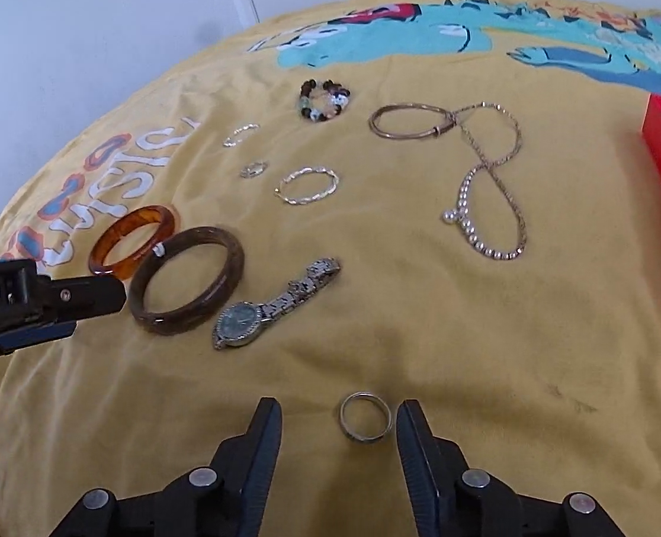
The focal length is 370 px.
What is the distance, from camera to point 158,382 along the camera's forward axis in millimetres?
154

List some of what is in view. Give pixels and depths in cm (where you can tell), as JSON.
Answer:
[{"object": "thin gold hoop bracelet", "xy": [407, 121]}, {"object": "thin twisted silver hoop", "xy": [308, 185]}, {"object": "green dial", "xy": [238, 323], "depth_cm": 16.6}, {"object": "dark beaded bracelet", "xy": [324, 100]}, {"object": "small silver ring", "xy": [363, 415]}, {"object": "yellow printed bedcover", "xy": [449, 374], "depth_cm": 12.7}]

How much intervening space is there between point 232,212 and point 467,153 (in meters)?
0.161

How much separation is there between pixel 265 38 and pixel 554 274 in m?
0.793

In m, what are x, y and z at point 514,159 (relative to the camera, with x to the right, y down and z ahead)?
(0.118, -0.075, 0.211)

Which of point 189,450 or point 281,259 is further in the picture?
point 281,259

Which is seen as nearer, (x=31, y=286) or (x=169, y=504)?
(x=169, y=504)

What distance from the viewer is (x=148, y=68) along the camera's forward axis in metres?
1.488

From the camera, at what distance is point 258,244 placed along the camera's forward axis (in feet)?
0.676

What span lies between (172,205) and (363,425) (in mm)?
221

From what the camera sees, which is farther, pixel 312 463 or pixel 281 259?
pixel 281 259

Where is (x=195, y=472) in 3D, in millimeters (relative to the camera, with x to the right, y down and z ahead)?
(-32, 47, 72)

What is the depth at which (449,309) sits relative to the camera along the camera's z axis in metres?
0.148

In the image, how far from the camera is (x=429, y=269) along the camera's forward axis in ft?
0.545

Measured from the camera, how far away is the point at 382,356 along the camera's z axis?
0.140 meters

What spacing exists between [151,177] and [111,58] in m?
1.581

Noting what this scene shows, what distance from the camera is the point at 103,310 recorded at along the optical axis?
0.136 metres

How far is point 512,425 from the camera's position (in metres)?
0.107
